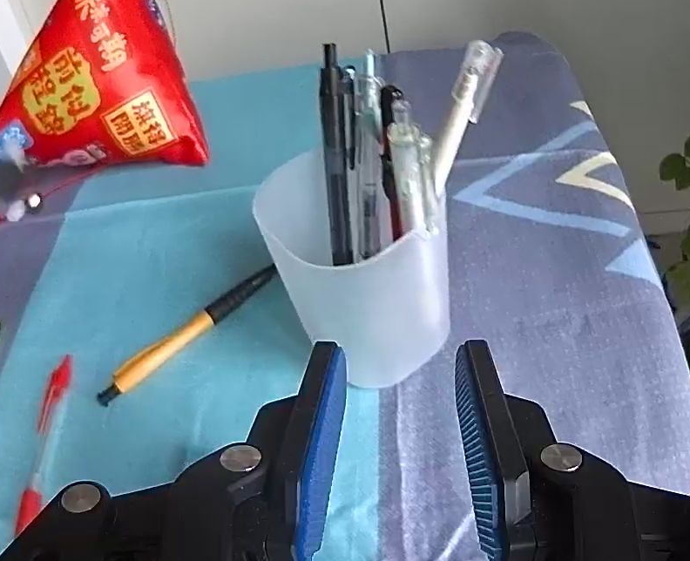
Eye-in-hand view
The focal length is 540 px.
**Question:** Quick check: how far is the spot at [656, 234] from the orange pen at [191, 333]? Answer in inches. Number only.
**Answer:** 35.7

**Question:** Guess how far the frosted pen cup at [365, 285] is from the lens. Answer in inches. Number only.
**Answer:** 7.6

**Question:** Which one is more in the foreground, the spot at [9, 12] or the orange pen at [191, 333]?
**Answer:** orange pen at [191, 333]

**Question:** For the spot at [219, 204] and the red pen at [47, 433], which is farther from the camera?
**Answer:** spot at [219, 204]

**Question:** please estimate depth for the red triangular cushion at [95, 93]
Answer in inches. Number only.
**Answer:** 13.8

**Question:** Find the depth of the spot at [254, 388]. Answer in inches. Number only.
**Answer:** 10.7

